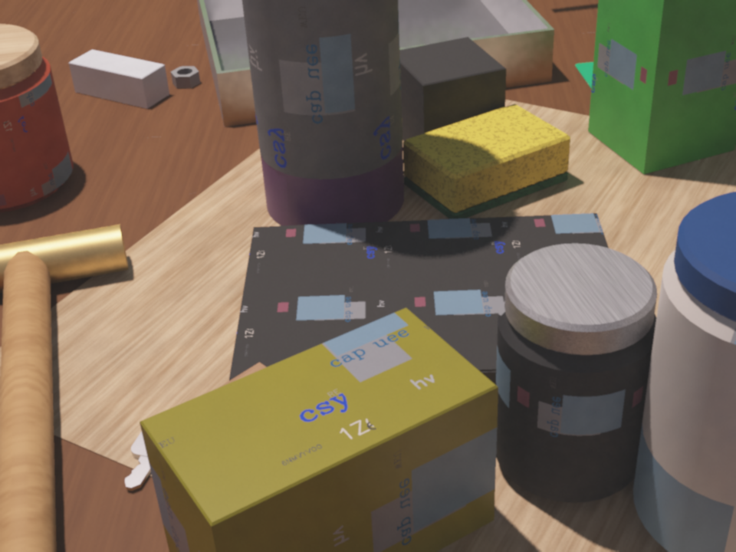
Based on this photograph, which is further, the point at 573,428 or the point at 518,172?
the point at 518,172

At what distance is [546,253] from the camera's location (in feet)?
1.457

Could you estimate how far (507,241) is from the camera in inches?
24.06

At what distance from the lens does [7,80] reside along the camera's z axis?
0.643 meters

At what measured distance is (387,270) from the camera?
1.948 feet

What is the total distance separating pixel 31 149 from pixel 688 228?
440 millimetres

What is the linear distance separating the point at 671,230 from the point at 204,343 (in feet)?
0.924

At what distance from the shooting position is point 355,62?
58.3 centimetres

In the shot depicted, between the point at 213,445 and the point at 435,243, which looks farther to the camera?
the point at 435,243

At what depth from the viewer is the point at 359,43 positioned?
1.896 ft

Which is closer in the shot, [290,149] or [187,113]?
[290,149]

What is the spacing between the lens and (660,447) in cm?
41.1

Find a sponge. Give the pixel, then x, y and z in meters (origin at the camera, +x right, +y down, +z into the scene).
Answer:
(485, 161), at (0.071, -0.069, 0.643)

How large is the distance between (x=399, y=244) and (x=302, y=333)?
0.095 m

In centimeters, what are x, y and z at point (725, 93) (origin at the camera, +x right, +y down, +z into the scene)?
(22.7, -11.5, 67.5)

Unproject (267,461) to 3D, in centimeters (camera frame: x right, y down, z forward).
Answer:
(-3.6, 6.7, 38.2)

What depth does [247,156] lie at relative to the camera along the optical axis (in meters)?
0.732

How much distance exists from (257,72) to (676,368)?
316 millimetres

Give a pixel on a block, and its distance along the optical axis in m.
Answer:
(119, 78), 0.797 m
